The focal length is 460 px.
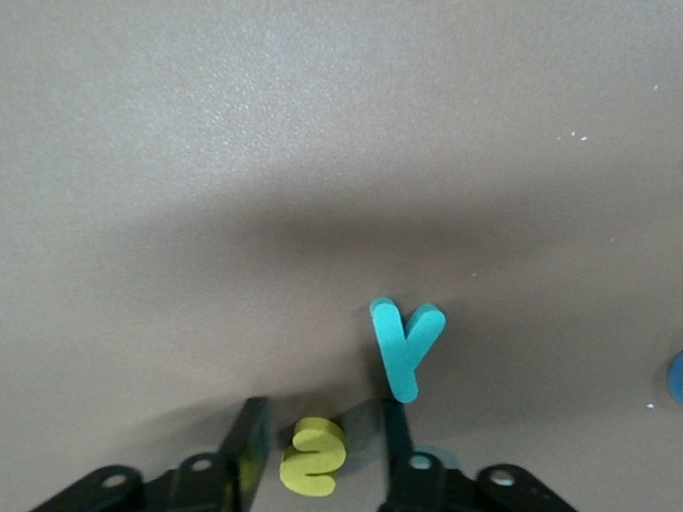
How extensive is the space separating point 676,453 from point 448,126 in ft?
0.482

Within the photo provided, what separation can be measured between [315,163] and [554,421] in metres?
0.123

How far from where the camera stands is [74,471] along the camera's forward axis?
15.7 cm

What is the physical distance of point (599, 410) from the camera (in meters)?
0.162

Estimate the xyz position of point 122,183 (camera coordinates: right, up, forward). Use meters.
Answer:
(-0.067, 0.022, 0.141)

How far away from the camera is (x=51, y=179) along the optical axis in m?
0.140

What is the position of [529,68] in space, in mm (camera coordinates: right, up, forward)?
(58, 58, 140)

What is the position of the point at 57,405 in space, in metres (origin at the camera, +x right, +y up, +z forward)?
(-0.094, -0.049, 0.153)

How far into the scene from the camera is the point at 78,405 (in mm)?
153

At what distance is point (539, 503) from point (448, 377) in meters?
0.061

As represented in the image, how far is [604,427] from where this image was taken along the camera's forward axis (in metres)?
0.163

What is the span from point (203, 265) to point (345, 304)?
4.7cm

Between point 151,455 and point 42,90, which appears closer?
point 42,90

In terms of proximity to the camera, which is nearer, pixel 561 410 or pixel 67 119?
pixel 67 119

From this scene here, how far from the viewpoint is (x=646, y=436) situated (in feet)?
0.541

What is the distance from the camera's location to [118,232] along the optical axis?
14.4 cm

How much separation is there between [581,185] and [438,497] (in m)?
0.106

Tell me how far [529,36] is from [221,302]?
0.127m

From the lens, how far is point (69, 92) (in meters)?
0.136

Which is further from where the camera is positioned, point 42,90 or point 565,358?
point 565,358

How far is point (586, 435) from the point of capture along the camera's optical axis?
0.164 metres
